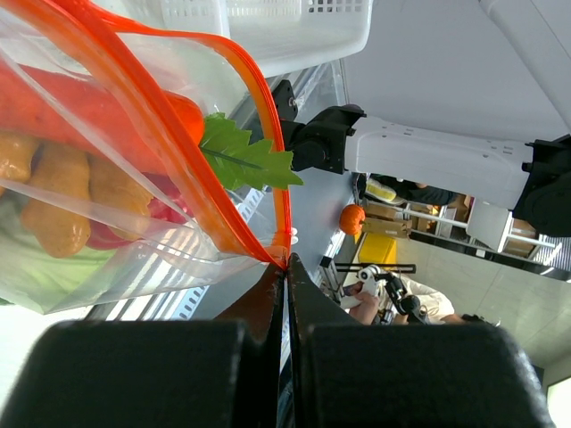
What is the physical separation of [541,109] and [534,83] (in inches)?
2.19

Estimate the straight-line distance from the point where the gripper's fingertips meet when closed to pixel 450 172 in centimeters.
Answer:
31.5

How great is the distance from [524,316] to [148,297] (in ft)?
16.056

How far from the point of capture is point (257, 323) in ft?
0.255

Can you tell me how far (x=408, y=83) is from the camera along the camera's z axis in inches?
26.76

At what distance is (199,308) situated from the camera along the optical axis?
0.486m

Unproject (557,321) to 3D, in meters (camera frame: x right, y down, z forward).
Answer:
(3.106, 1.292, 3.961)

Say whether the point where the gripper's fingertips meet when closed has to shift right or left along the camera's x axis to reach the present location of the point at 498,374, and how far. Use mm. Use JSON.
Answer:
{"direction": "right", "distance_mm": 21}

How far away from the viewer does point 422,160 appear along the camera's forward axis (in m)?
0.402

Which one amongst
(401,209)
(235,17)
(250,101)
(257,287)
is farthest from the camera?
(401,209)

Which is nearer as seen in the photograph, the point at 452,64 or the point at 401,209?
the point at 452,64

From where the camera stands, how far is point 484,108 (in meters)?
0.653

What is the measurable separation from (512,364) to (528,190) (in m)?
0.398

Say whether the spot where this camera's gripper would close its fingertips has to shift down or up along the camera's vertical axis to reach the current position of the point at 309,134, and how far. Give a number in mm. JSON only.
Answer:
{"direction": "up", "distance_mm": 113}

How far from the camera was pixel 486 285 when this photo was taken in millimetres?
4102

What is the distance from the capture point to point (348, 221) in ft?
2.958

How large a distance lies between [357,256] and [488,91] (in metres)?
3.548

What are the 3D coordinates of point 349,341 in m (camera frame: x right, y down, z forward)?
(0.006, 0.013, 0.033)

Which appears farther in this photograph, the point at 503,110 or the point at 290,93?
the point at 503,110

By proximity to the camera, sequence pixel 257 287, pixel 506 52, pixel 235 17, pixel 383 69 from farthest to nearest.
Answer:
pixel 383 69
pixel 506 52
pixel 235 17
pixel 257 287

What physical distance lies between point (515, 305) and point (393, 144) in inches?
183.09

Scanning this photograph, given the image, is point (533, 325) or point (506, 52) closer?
point (506, 52)

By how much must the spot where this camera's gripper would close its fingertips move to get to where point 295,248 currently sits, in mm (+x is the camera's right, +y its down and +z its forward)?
(20, 61, 572)

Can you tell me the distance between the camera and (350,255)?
154.22 inches

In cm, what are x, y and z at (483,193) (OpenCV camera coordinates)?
(21.9, -1.8, 38.8)

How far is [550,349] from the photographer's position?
419.0 centimetres

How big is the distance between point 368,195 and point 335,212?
1.022m
